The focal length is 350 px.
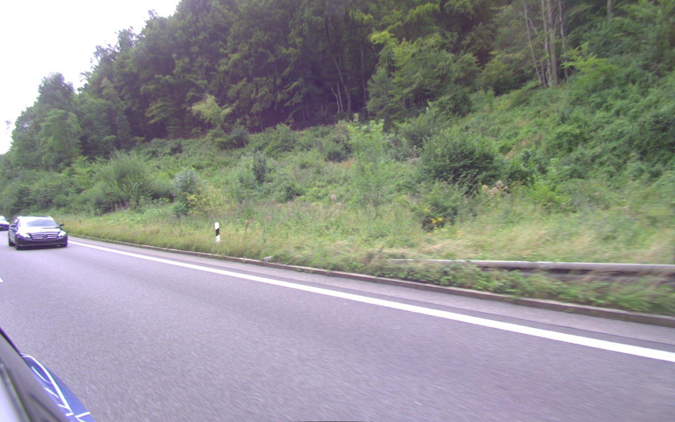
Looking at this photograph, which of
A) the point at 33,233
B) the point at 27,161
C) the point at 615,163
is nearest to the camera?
the point at 33,233

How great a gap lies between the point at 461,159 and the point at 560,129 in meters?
12.9

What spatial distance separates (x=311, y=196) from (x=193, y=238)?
18824mm

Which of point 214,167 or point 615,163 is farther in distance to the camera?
point 214,167

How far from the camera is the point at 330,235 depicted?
467 inches

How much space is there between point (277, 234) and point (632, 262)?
10171mm

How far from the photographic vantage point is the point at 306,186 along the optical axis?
3490cm

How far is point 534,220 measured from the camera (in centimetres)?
999

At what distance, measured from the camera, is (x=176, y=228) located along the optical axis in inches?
674

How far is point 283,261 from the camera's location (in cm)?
943

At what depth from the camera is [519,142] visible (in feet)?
100

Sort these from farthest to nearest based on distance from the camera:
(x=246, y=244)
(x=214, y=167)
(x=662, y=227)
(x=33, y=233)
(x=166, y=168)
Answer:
(x=166, y=168)
(x=214, y=167)
(x=33, y=233)
(x=246, y=244)
(x=662, y=227)

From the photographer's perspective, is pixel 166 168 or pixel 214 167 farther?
pixel 166 168

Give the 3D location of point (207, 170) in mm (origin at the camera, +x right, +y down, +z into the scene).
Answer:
(-21153, -6575, 59491)

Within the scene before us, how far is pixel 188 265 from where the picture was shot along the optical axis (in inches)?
403

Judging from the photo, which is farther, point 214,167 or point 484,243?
point 214,167

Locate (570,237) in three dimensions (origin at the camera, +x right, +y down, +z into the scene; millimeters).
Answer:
(5422, 603, 7983)

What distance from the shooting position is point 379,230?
39.2 feet

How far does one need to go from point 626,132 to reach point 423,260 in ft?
78.9

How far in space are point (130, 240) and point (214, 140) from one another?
49.8 meters

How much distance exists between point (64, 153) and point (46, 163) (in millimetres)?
12782

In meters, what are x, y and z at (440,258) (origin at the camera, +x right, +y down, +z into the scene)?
(2.14, 0.94, 6.93)

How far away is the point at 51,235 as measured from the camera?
57.6ft
